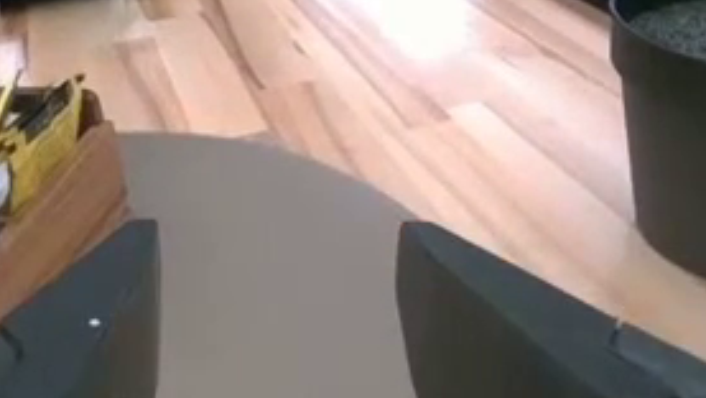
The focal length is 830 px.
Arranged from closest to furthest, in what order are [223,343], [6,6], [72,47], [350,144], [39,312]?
[39,312]
[223,343]
[350,144]
[72,47]
[6,6]

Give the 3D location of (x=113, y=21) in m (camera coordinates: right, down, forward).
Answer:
(-0.189, -0.139, 0.623)

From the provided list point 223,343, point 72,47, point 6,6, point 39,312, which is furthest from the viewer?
point 6,6

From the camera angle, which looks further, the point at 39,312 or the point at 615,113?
the point at 615,113

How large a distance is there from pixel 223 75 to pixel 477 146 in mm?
181

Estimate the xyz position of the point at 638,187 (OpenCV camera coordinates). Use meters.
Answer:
(0.115, -0.006, 0.365)

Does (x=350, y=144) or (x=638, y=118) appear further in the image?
(x=350, y=144)

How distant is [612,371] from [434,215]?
32.0 cm

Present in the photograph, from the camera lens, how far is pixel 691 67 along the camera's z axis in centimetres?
29.6

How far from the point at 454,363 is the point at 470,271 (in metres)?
0.010

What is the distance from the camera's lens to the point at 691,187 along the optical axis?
12.98 inches

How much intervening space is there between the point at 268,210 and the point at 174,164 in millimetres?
70

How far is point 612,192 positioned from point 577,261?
0.058 metres

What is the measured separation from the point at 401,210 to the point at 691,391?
12.81 inches

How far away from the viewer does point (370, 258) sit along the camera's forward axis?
0.364m

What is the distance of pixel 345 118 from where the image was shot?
474 mm

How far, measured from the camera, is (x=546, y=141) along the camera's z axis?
1.459 feet

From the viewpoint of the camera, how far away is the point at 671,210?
0.345m

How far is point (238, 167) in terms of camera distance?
0.432 meters

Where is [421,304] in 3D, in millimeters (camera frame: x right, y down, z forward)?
(8, 12, 103)

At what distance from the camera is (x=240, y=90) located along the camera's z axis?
1.669 feet

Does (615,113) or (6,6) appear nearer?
(615,113)

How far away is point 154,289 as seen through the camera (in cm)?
9.2
